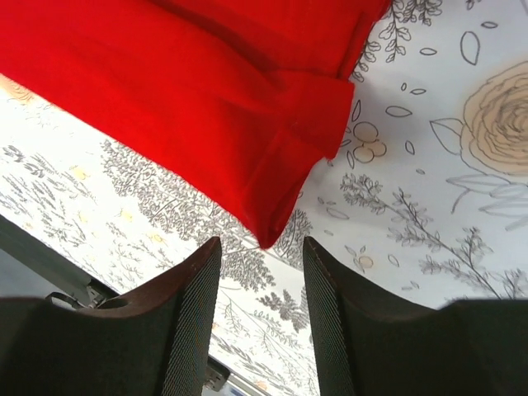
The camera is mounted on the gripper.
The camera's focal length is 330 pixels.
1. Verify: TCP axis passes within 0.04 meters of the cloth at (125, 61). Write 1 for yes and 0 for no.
0
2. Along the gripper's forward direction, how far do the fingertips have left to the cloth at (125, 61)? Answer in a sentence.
In the gripper's forward direction, the gap from the tips to the cloth at (125, 61) measures 66 millimeters.
